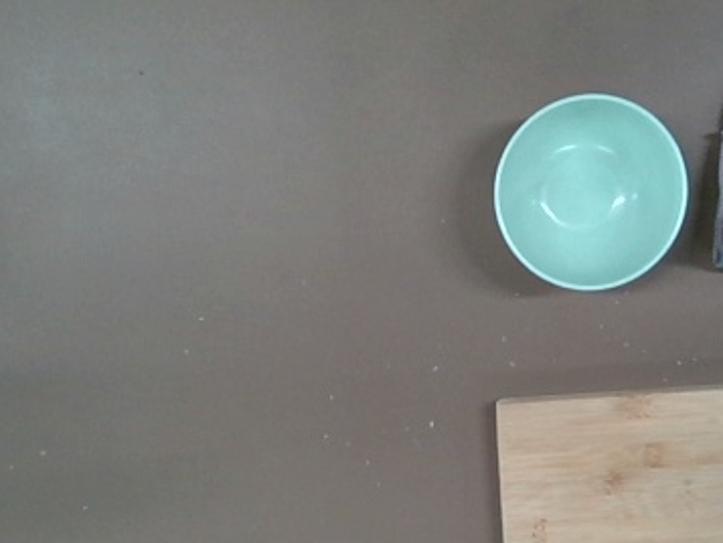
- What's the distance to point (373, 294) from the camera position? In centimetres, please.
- Somewhere near 55.7cm.
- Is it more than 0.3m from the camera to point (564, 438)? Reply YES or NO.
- YES
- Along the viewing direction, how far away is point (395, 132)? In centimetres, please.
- Estimated at 54.5cm.
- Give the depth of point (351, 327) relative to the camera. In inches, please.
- 22.1in from the camera.
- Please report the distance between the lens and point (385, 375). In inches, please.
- The camera is 22.1in from point (385, 375).
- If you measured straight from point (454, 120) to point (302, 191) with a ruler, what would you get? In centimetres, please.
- Roughly 11.5cm in a straight line.
